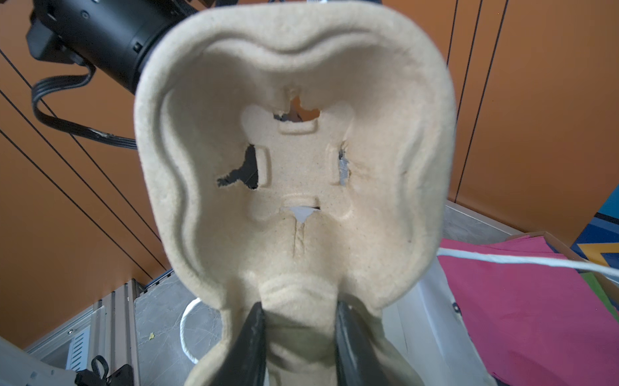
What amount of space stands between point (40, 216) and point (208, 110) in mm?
610

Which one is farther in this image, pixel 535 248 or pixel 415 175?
pixel 535 248

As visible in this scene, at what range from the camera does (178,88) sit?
0.219ft

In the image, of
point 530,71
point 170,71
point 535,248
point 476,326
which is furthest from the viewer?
point 535,248

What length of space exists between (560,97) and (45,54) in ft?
1.952

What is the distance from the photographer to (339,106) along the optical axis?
9.3 cm

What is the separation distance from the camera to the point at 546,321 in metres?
0.325

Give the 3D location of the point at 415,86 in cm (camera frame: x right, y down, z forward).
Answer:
(3.2, -3.1, 6.8)

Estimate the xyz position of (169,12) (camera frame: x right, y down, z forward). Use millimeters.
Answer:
(-79, -96, 119)

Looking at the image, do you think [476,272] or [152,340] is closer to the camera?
[476,272]

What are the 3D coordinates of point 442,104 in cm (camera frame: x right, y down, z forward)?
(3.9, -2.5, 6.7)

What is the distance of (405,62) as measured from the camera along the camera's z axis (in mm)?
65

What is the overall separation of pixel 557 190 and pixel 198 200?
0.596 meters

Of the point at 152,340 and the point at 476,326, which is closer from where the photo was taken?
the point at 476,326

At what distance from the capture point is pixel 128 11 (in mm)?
107

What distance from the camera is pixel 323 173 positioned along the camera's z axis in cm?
11.5

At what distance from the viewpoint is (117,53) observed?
0.110 m

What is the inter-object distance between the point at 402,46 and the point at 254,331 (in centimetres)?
9.3

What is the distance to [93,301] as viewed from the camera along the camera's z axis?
54.1 cm

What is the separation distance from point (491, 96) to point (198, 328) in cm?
70.6

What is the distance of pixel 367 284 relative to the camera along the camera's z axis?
0.304 feet

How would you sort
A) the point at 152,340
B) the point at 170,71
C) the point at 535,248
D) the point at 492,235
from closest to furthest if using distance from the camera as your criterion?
the point at 170,71
the point at 535,248
the point at 152,340
the point at 492,235

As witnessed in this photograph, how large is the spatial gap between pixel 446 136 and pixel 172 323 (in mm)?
587
